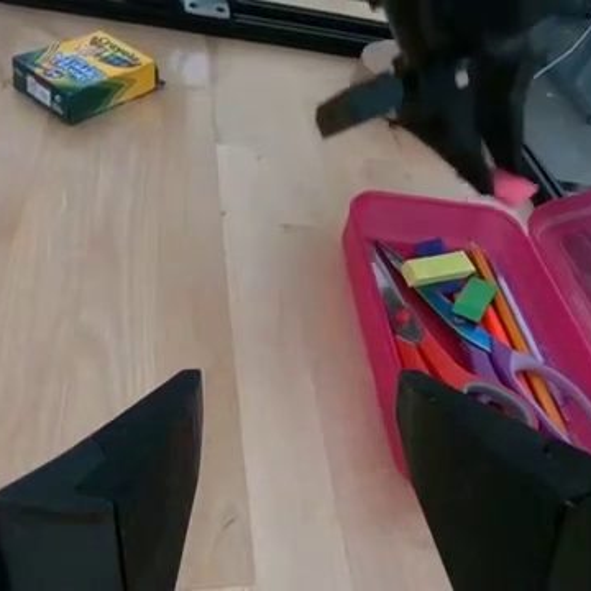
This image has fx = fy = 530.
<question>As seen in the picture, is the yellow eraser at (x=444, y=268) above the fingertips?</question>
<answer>yes</answer>
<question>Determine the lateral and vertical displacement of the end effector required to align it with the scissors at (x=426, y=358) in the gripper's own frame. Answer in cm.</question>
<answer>right by 10.1 cm / down by 9.5 cm</answer>
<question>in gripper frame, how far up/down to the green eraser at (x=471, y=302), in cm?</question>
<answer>down by 7.4 cm</answer>
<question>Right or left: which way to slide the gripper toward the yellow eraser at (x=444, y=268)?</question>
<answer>right</answer>
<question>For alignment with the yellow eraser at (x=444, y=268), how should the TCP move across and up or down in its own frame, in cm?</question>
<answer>right by 12.9 cm / down by 5.6 cm</answer>
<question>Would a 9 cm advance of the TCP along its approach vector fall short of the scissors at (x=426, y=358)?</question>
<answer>yes</answer>
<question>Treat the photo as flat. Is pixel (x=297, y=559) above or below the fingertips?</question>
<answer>below</answer>
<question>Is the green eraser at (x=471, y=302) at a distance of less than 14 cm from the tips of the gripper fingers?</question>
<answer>no</answer>
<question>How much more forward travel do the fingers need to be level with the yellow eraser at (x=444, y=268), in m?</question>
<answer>0.265 m</answer>
